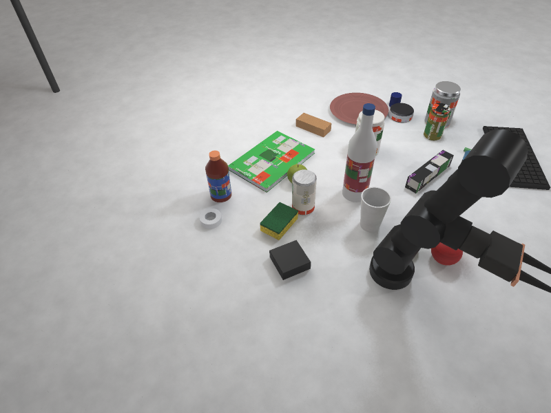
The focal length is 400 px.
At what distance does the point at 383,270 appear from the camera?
0.982m

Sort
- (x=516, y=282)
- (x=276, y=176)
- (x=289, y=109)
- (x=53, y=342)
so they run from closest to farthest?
(x=516, y=282) < (x=53, y=342) < (x=276, y=176) < (x=289, y=109)

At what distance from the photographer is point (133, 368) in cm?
86.5

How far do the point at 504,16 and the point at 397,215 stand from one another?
163.4 centimetres

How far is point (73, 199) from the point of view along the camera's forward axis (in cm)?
122.9

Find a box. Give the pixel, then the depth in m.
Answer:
(313,124), 1.414 m

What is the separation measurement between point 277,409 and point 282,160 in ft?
2.457

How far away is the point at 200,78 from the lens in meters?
1.726

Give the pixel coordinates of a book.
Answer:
[271,160]

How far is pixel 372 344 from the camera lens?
890 mm

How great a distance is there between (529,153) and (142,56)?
1.634 metres

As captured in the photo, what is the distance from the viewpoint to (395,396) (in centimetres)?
81.3

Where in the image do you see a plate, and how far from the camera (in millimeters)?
(354, 104), 1548 millimeters

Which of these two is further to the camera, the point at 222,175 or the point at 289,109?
the point at 289,109

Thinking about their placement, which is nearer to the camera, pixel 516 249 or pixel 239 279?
pixel 516 249

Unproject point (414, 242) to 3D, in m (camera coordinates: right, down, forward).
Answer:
(0.276, 0.072, 0.803)

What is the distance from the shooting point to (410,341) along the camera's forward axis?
89.4 centimetres

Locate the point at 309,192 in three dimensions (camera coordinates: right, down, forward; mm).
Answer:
(93, -38, 1095)

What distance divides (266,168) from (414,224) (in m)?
0.606

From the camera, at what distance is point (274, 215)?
1118 mm
